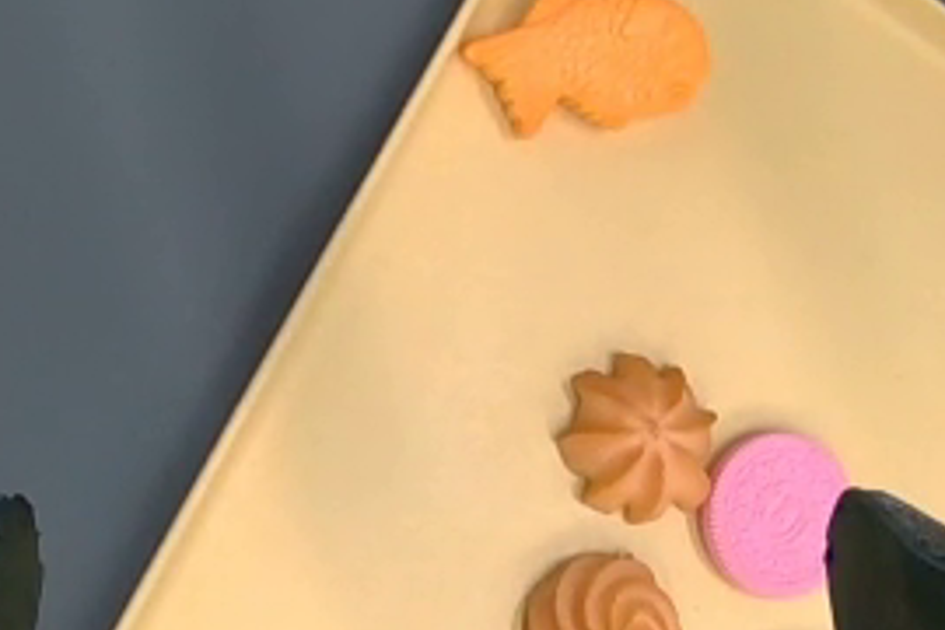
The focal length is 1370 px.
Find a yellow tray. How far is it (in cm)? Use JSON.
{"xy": [887, 246], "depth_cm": 38.3}
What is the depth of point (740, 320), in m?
0.368
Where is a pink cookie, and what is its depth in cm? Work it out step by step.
Location: (778, 488)
Edges: (752, 594), (787, 436)
Span in the image = √((787 - 752)² + (594 - 436)²) = 162 px
Actual span ≈ 4.2 cm
Depth = focal length · actual span / span in the image = 1370 · 4.2 / 162 = 35.5 cm
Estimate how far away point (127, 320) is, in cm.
32.3
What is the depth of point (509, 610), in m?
0.344
